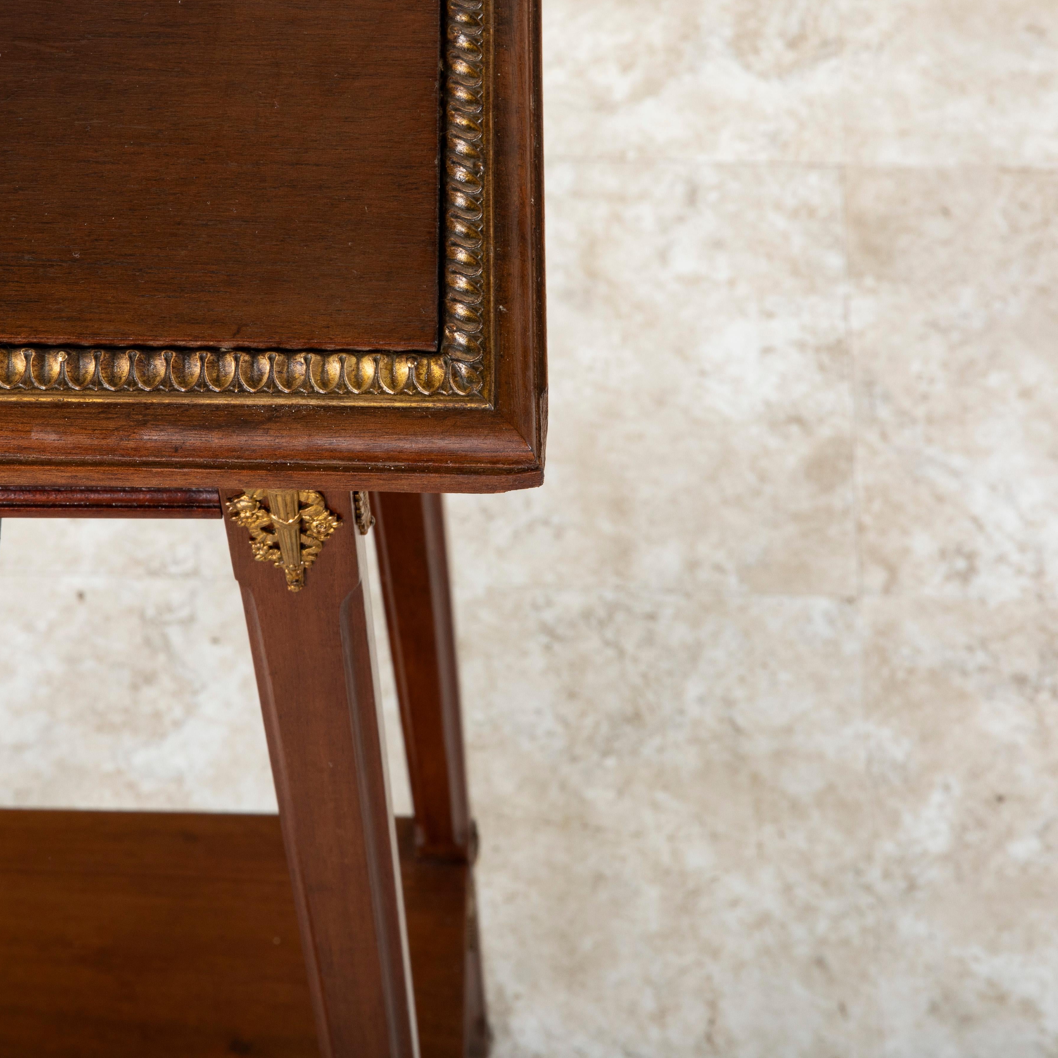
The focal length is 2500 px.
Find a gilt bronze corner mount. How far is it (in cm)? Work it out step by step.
Pixel: (286, 529)
Edges: (239, 494), (319, 554)
Apparent span = sqrt((319 - 239)^2 + (554 - 494)^2) = 100 px
Physical span: about 3.6 cm
Depth = focal length * physical span / apparent span = 2500 * 3.6 / 100 = 90.0 cm
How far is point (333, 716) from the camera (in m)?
0.973
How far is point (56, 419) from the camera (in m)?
0.852
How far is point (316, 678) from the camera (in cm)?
96.0
